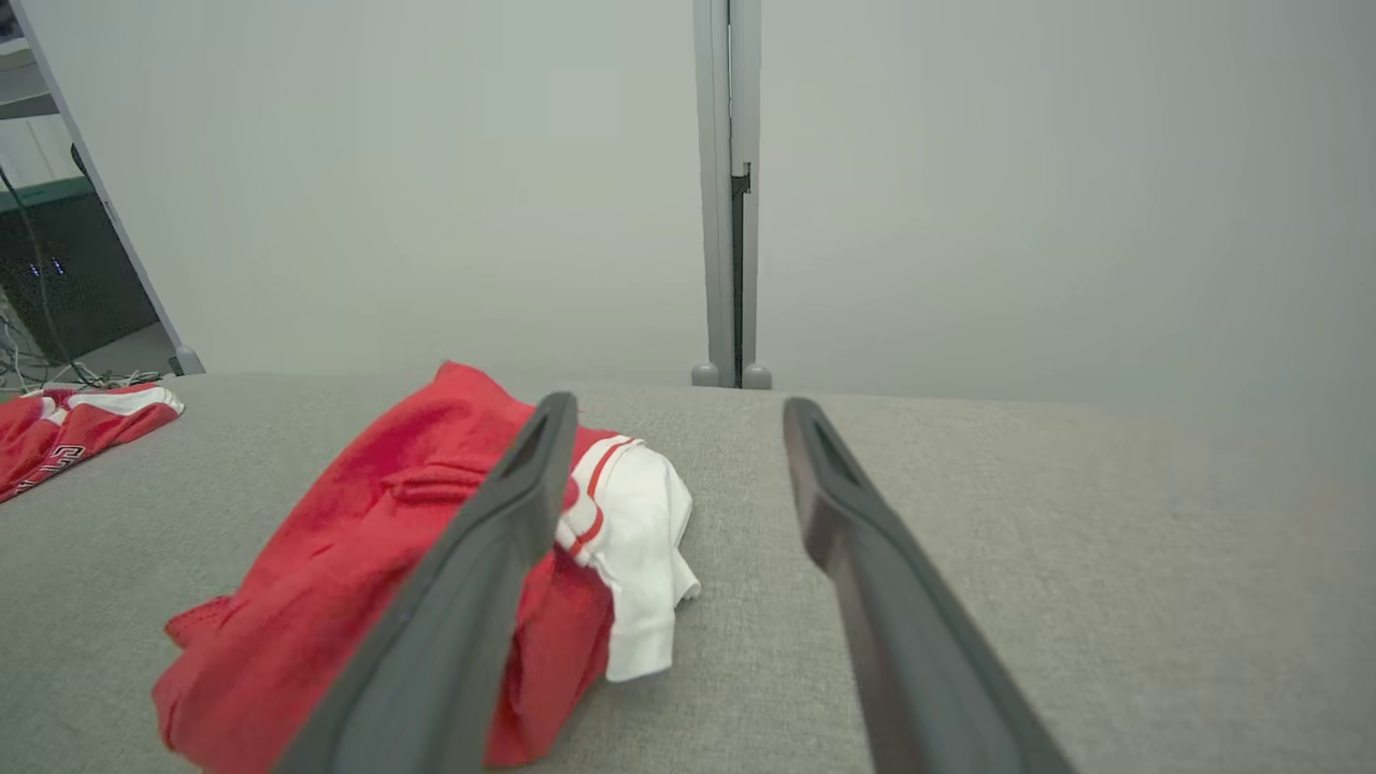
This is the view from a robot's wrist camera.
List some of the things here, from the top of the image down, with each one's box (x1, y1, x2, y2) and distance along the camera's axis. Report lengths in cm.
white partition panel: [24, 0, 707, 384]; 72.2 cm
white partition panel: [755, 0, 1376, 460]; 52.4 cm
red and white cloth: [153, 363, 697, 774]; 12.8 cm

